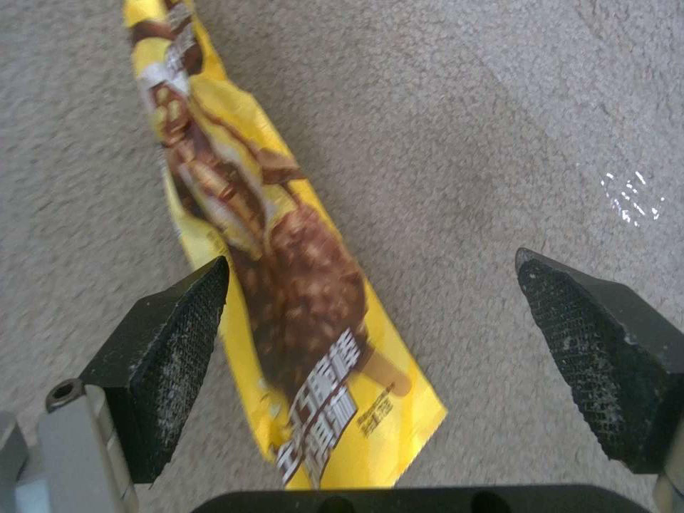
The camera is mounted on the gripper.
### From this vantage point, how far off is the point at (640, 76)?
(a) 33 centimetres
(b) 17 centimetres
b

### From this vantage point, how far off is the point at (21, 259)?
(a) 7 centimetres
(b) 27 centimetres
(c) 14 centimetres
c

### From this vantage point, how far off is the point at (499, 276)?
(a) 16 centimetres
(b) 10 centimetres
a

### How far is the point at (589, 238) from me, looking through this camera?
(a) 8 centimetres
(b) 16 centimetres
b

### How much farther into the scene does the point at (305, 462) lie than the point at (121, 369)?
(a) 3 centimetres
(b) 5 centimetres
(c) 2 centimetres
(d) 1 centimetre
b

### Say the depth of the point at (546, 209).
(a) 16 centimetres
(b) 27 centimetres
a

